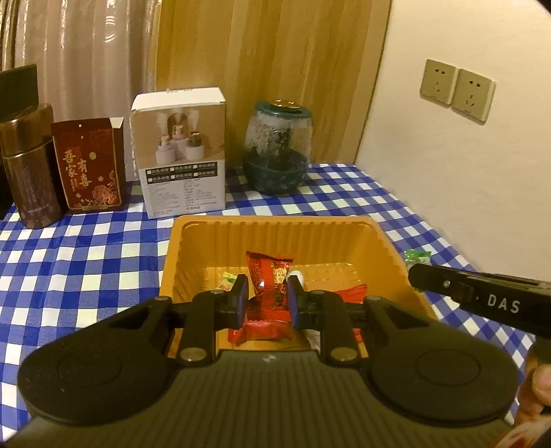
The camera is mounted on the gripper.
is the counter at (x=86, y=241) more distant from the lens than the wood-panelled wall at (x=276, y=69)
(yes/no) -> No.
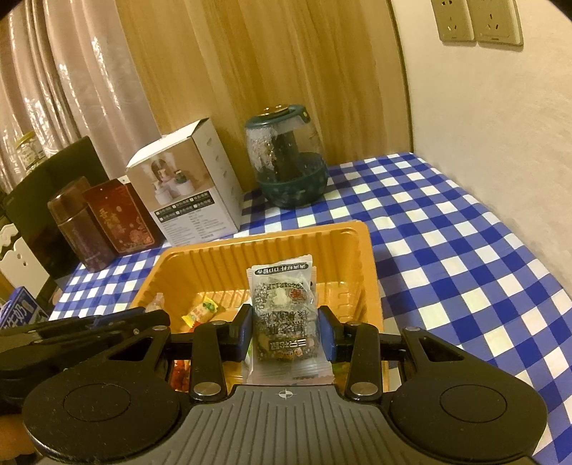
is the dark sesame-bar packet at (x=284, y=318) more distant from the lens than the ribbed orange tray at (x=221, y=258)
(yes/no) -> No.
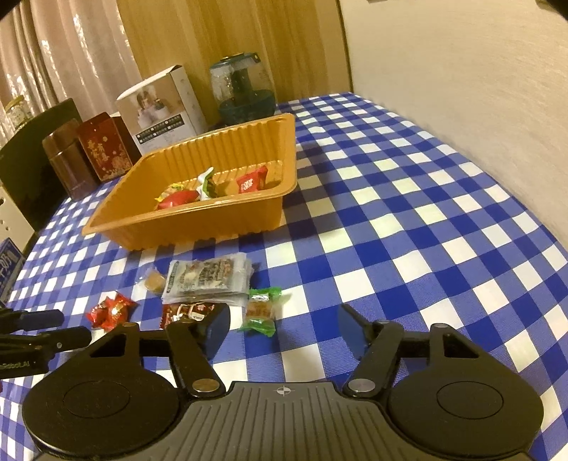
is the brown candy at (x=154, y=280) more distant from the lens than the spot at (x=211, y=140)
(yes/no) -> No.
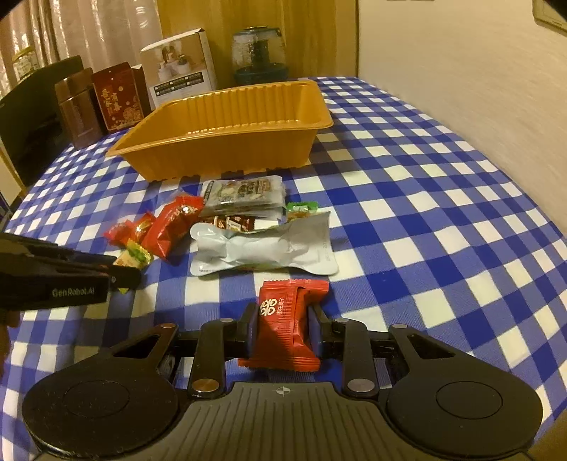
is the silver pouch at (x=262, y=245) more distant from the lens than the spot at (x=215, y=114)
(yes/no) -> No.
